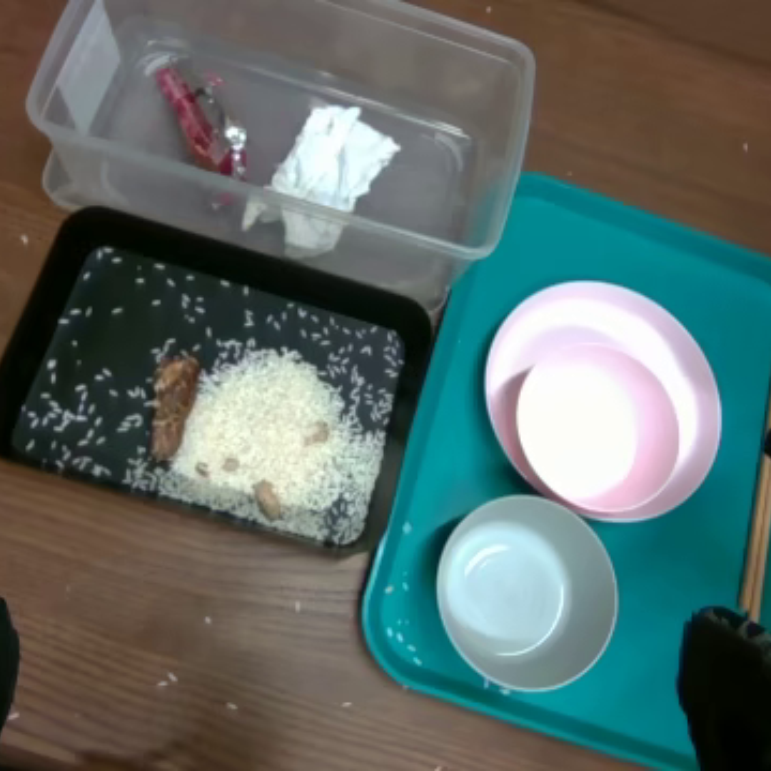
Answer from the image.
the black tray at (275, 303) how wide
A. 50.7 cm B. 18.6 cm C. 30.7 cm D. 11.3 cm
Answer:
B
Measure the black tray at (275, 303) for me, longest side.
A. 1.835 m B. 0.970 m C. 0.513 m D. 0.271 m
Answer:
D
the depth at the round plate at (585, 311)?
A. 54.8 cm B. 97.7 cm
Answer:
A
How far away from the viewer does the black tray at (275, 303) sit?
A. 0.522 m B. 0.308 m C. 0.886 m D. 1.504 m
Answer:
A
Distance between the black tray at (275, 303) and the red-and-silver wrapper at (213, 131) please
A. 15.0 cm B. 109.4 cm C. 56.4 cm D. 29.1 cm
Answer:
A
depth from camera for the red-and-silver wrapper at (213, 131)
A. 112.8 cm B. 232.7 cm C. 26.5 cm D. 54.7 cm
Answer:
D
